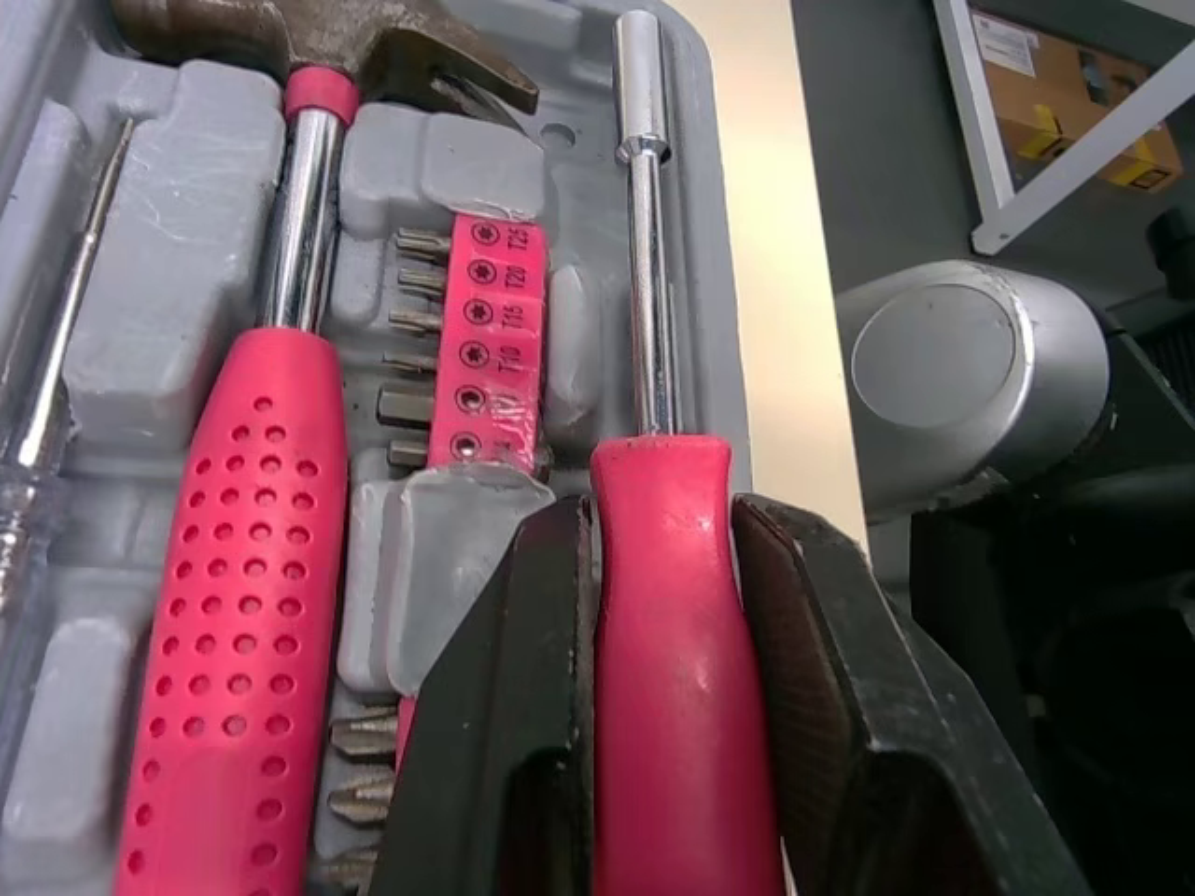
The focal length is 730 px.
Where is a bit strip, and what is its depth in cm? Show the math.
Position in the image: (490, 336)
Edges: (439, 338), (543, 348)
Span in the image = √((543 - 439)² + (348 - 338)²) = 104 px
Actual span ≈ 1.6 cm
Distance = focal length × actual span / span in the image = 730 × 1.6 / 104 = 11.2 cm
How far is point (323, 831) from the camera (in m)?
0.09
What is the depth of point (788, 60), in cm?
17.5
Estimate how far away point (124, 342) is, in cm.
9.8
